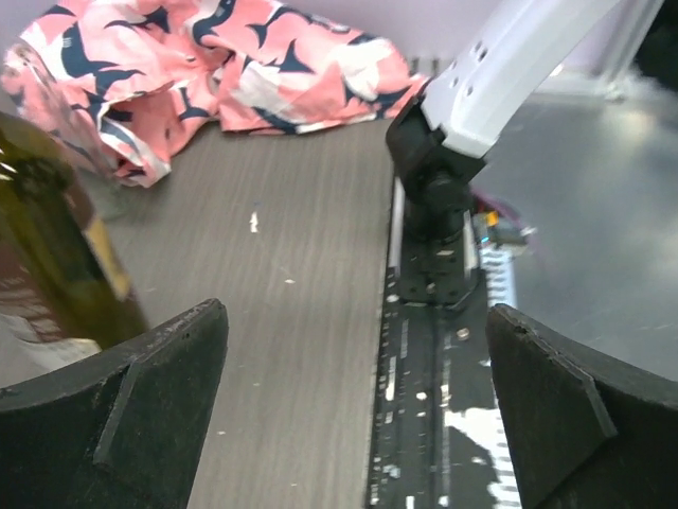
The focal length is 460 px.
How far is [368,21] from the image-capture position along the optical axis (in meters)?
0.643

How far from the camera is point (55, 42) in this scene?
54.5 cm

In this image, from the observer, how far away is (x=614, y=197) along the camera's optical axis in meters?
0.522

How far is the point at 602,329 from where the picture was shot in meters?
0.430

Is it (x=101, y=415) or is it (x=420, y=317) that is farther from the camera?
(x=420, y=317)

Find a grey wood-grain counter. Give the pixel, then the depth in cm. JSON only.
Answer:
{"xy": [306, 212], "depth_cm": 53.1}

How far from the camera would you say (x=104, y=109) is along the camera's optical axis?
45.7 centimetres

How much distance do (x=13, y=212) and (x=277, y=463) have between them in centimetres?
26.9

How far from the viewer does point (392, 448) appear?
38.4 cm

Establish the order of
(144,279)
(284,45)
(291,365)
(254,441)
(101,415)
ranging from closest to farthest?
(101,415) → (254,441) → (291,365) → (144,279) → (284,45)

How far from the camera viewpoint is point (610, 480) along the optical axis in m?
0.072

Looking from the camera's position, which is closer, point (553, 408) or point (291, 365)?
point (553, 408)

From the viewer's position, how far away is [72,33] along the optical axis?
0.543 m

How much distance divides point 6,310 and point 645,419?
0.313 meters

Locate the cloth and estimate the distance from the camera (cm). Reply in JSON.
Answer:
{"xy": [232, 64], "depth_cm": 57.1}

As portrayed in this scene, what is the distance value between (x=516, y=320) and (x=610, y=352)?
369mm

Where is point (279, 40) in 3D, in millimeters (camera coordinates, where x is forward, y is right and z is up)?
(579, -74, 268)

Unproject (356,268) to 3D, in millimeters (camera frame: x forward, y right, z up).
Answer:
(486, 19, -15)

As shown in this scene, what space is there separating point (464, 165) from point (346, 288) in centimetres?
17.2
